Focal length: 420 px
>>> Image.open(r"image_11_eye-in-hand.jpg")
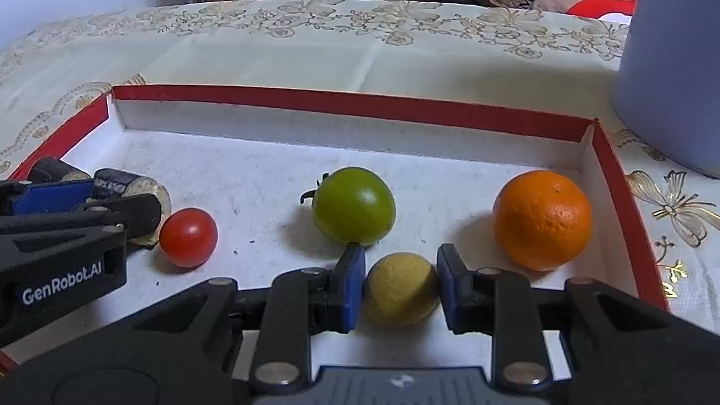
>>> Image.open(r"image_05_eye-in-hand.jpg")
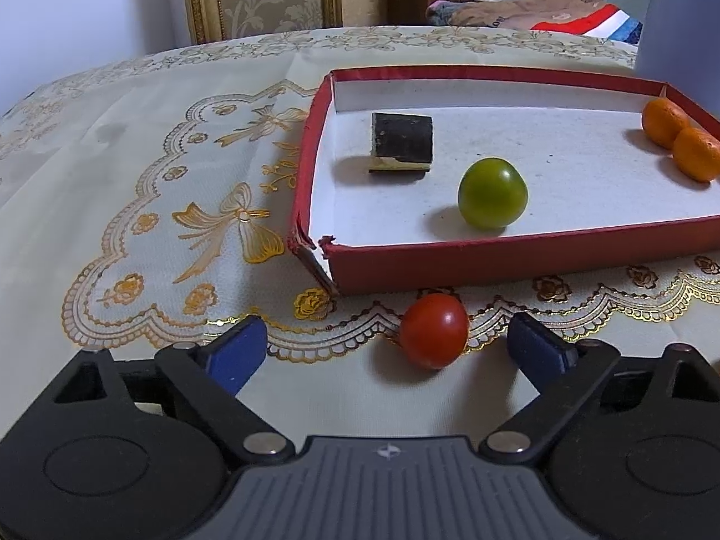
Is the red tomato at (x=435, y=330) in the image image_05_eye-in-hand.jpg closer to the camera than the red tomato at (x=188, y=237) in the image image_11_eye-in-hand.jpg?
Yep.
